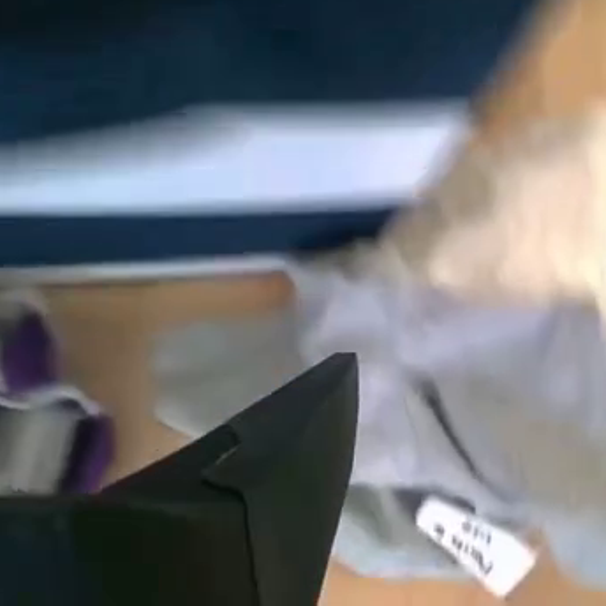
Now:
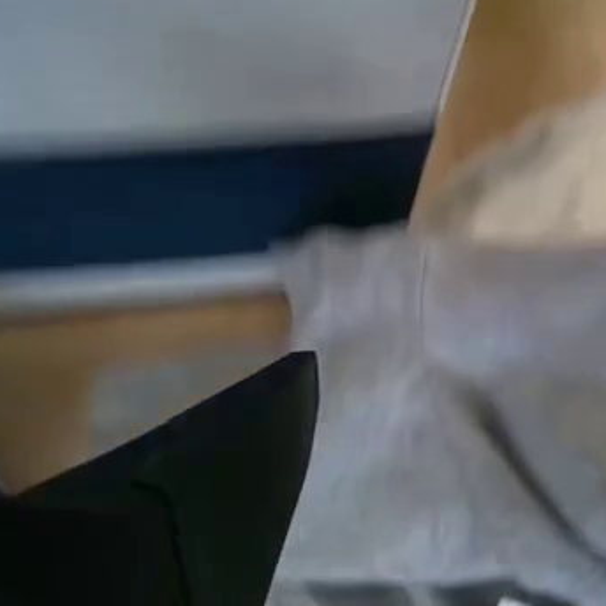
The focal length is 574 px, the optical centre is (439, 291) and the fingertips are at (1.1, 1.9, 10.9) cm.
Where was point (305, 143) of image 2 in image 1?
[312, 206]
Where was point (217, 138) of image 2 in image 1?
[253, 204]
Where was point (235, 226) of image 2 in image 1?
[251, 241]
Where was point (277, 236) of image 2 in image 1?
[284, 250]
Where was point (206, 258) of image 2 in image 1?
[228, 254]
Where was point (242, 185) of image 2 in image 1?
[262, 223]
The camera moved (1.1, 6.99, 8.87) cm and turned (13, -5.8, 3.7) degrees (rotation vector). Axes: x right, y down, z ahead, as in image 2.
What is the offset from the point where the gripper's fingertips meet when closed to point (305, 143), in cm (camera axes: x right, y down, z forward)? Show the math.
In image 1: (312, 206)
Lens distortion: small
Without the rotation = (312, 206) rotated by (-13, 5.8, -3.7) degrees = (372, 344)
Disparity in y = 344 - 143 = 201 px
Pixels from centre = 344 - 291 = 53 px
Depth = (focal length * move down - pixels from centre * move ahead) / disparity = (574 * 6.99 - 53 * 8.87) / 201 = (4012.26 - 470.11) / 201 = 3542.15 / 201 = 17.6 cm
Right of the camera = (x - centre x) * depth / focal length = (305 - 439) * 17.6 / 574 = -4.1 cm
Down from the camera = (y - centre y) * depth / focal length = (143 - 291) * 17.6 / 574 = -4.5 cm
Offset = (right, down, depth) - fingertips = (-4.1, -4.5, 17.6) - (1.1, 1.9, 10.9) = (-5.2, -6.4, 6.7) cm
Would closing now pinch that exact spot? no
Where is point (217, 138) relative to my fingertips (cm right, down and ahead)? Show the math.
In image 1: (253, 204)
Lens distortion: small
Without the rotation = (253, 204) rotated by (-13, 5.8, -3.7) degrees = (316, 346)
Disparity in y = 346 - 138 = 208 px
Pixels from centre = 346 - 291 = 55 px
Depth = (focal length * move down - pixels from centre * move ahead) / disparity = (574 * 6.99 - 55 * 8.87) / 208 = (4012.26 - 487.85) / 208 = 3524.41 / 208 = 16.9 cm
Right of the camera = (x - centre x) * depth / focal length = (217 - 439) * 16.9 / 574 = -6.5 cm
Down from the camera = (y - centre y) * depth / focal length = (138 - 291) * 16.9 / 574 = -4.5 cm
Offset = (right, down, depth) - fingertips = (-6.5, -4.5, 16.9) - (1.1, 1.9, 10.9) = (-7.6, -6.4, 6.0) cm
Would closing now pinch that exact spot? no
